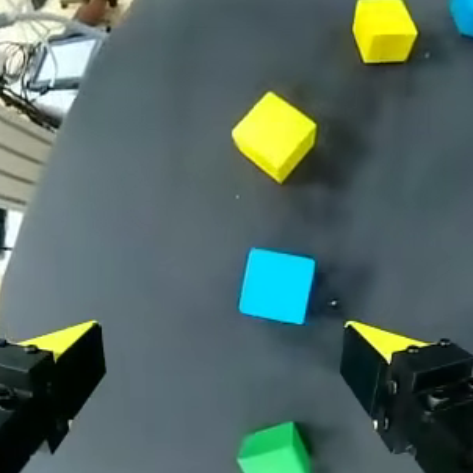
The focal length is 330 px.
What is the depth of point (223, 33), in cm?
20.5
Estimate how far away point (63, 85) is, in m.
0.741
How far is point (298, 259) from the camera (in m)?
0.144
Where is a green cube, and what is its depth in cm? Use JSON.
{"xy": [274, 461], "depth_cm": 12.7}
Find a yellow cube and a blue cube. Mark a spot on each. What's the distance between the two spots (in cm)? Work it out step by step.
Yellow cube: at (386, 33), depth ≈ 15.2 cm
Blue cube: at (278, 278), depth ≈ 14.3 cm
Difference across the image ≈ 14.5 cm
Depth difference = 15.2 − 14.3 = 0.9 cm
Distance = √(difference across the image² + depth difference²) = √(14.5² + 0.9²) = 14.5 cm
